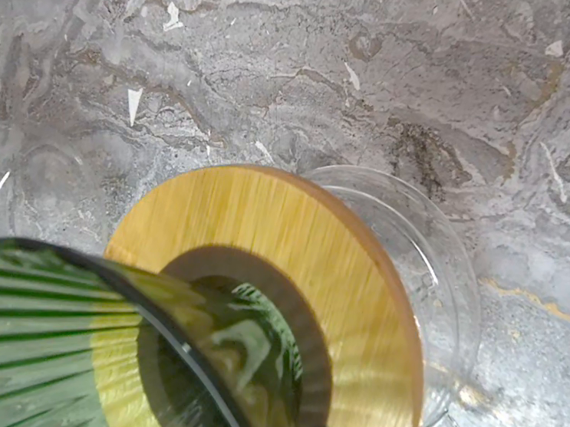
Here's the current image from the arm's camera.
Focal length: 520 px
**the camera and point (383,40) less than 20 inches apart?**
yes

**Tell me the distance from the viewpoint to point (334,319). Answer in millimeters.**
127 millimeters

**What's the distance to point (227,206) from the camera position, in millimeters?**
137 millimeters

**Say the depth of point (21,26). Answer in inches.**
12.1 inches

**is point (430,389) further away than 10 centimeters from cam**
yes

